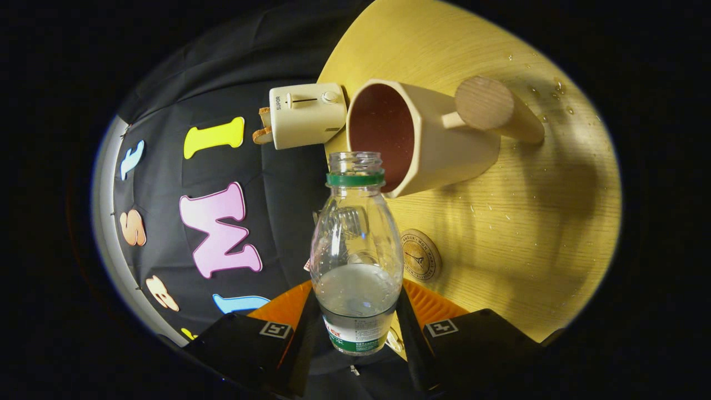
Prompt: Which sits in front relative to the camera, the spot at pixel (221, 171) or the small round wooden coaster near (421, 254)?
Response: the small round wooden coaster near (421, 254)

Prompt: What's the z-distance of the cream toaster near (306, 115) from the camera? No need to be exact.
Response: 281 mm

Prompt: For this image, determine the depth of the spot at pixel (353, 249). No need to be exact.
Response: 91 mm

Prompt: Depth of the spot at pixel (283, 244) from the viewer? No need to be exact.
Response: 587 mm

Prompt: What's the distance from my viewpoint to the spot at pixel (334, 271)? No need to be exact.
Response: 93 mm

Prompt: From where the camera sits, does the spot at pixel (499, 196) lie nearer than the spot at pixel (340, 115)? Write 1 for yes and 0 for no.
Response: 1

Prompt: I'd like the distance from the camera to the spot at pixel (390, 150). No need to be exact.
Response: 135 mm

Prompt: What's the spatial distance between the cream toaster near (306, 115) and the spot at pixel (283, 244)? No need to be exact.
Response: 488 mm

